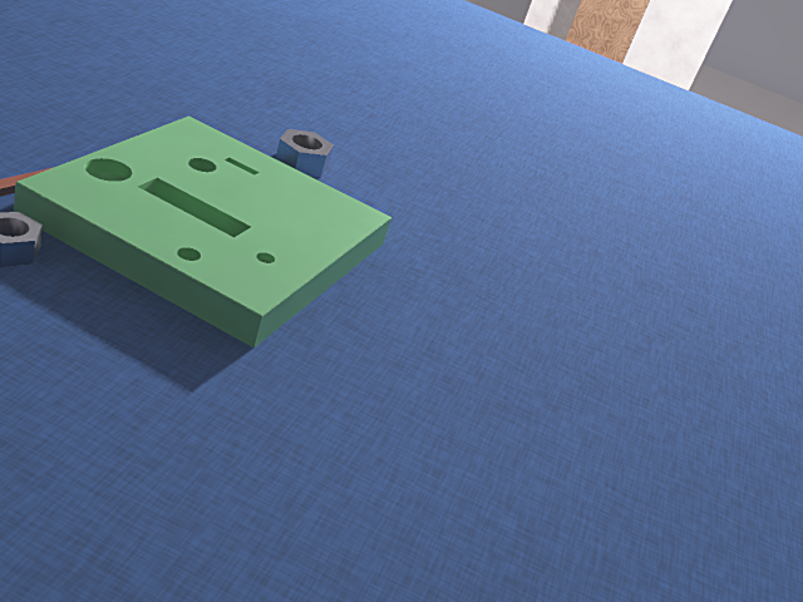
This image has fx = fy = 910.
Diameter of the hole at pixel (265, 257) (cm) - 1.0 cm
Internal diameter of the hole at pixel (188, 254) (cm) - 1.2 cm
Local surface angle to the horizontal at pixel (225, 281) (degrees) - 0 degrees
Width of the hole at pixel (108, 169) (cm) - 2.5 cm
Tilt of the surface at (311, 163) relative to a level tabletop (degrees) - 90 degrees
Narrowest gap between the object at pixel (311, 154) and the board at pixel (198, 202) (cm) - 2.7 cm
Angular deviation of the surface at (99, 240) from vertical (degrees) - 0 degrees
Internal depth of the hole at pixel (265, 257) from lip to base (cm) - 0.4 cm
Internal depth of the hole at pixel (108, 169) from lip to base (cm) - 0.8 cm
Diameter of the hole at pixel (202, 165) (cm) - 1.6 cm
